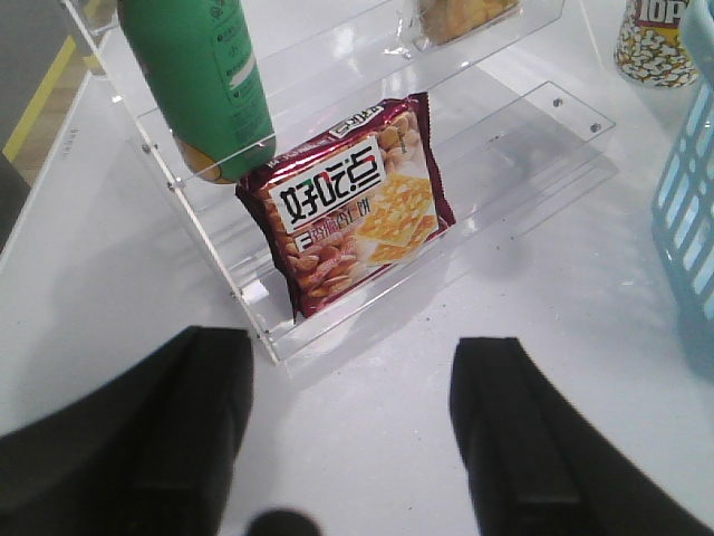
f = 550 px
In camera coordinates, the spot at pixel (577, 313) has a depth of 0.407 m.
Seen from the camera, the spot at pixel (440, 237) lies at a depth of 0.441 m.
Measured in 3D, the distance from the spot at pixel (280, 159) to the spot at pixel (633, 517) is 0.308 m.
